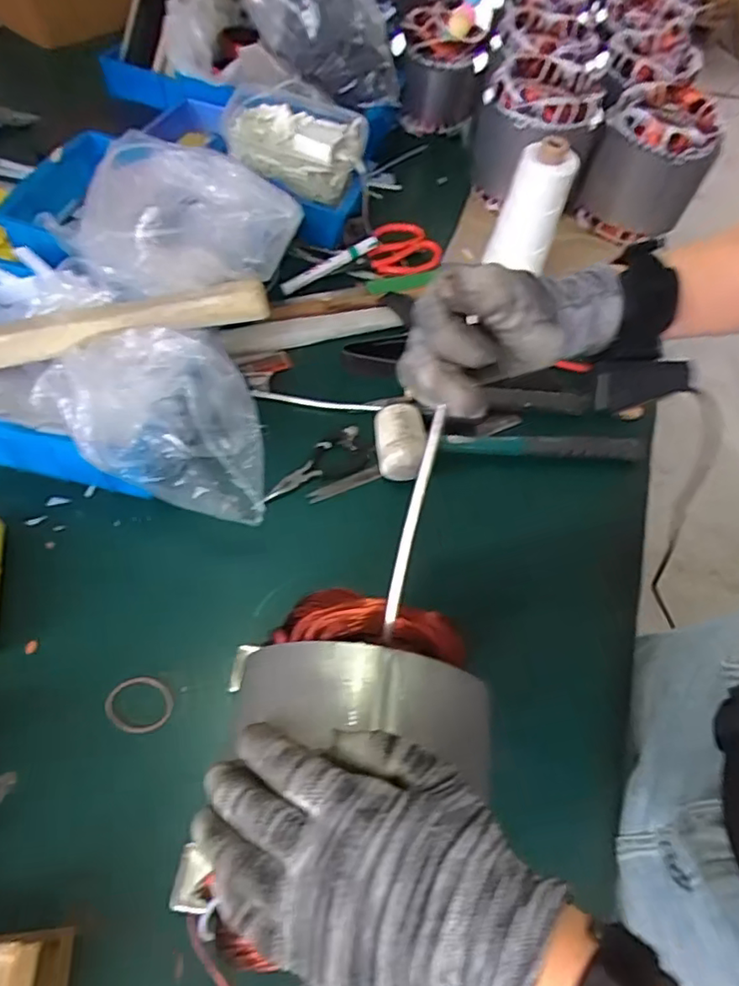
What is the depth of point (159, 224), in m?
0.550
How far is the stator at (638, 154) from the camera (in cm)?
83.5
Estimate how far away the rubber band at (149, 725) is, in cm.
48.3
